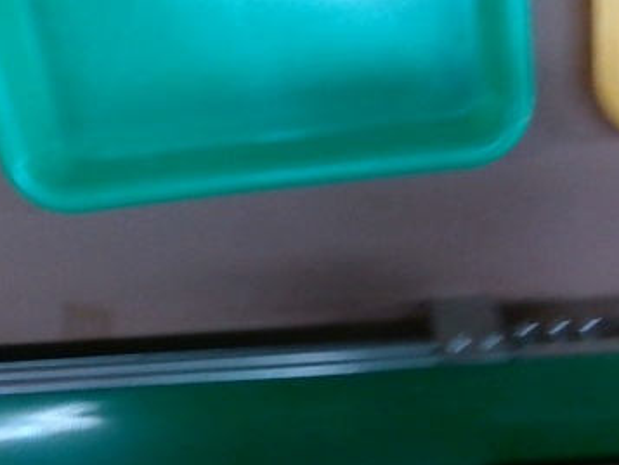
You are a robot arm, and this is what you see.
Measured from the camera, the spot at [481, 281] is 13.9 inches away.
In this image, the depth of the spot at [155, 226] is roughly 14.3 inches.
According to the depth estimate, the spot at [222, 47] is 13.1 inches from the camera.
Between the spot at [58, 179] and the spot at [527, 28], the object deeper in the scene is the spot at [58, 179].
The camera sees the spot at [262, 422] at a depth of 12.3 inches.
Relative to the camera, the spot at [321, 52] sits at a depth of 12.9 inches.
